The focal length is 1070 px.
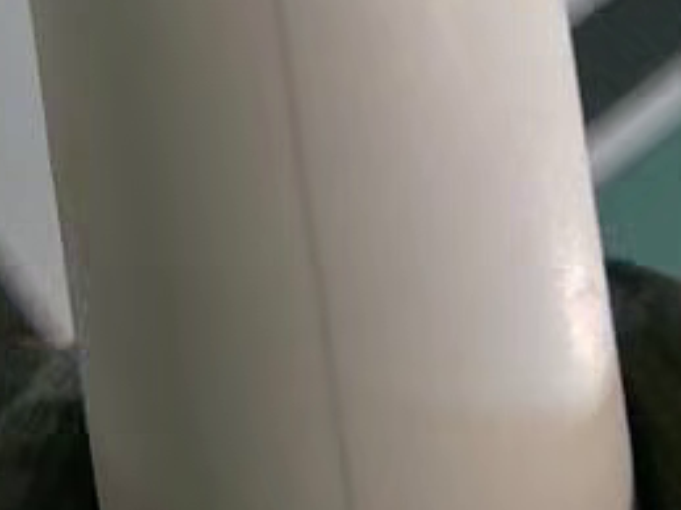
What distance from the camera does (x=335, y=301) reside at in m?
0.06

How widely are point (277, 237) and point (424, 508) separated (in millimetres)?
17

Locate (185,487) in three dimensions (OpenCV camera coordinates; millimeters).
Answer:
(-9, 13, 61)

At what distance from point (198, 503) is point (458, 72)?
0.094 feet

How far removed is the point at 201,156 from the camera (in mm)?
59

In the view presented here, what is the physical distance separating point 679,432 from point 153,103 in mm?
37

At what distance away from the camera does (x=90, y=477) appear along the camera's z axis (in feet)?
0.22

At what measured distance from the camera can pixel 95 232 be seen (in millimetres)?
64

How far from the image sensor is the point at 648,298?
0.07 meters

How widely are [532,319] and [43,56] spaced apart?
3.4 cm

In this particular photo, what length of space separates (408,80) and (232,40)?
1.0 cm

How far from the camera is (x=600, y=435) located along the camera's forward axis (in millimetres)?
66

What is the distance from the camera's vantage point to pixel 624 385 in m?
0.07

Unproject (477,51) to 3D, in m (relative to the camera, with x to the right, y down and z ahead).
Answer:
(0.008, -0.012, 0.062)

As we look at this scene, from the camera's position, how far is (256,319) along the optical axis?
0.06 meters

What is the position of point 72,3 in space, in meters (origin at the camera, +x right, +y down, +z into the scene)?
(-0.016, -0.015, 0.062)

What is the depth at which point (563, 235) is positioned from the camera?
0.07 metres
